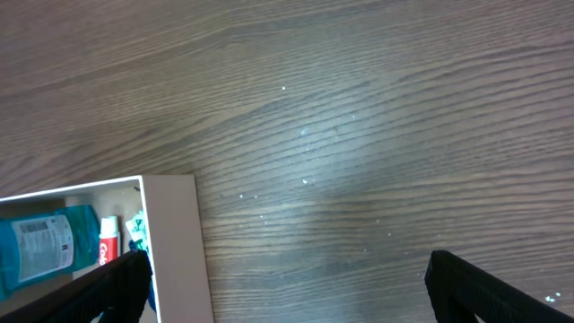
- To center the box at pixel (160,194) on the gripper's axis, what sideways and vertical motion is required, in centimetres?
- 11.7 cm to the left / 7.1 cm down.
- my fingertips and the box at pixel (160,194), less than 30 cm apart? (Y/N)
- Y.
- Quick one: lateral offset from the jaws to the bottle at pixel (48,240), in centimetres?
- 24.6 cm to the left.
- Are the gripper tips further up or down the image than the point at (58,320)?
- Up.
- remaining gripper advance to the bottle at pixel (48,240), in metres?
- 0.164 m.
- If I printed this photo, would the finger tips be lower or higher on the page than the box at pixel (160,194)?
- Lower.
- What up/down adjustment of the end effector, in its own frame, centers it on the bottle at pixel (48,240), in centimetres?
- 12.9 cm down.
